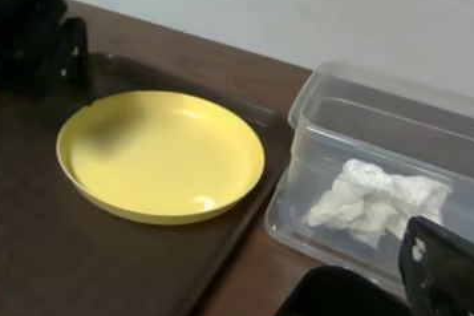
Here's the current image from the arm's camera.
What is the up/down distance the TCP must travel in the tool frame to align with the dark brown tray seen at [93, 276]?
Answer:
down 15.3 centimetres
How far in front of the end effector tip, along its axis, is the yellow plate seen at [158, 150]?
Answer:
27.9 centimetres
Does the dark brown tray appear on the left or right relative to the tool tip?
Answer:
left
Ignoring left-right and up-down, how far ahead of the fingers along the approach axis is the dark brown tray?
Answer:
13.8 centimetres
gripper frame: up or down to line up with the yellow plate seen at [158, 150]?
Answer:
down
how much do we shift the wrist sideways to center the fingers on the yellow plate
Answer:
left 2.1 centimetres
